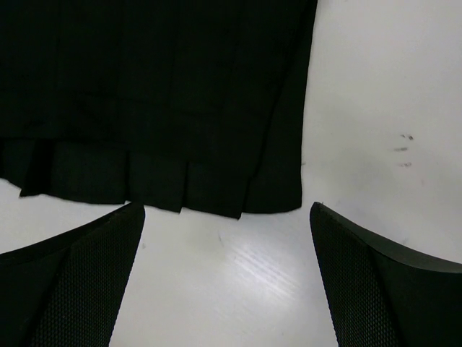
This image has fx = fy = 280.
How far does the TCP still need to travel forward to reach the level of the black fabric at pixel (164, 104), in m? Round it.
0.10 metres.
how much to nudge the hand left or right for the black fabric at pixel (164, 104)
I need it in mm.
Left: 52 millimetres.
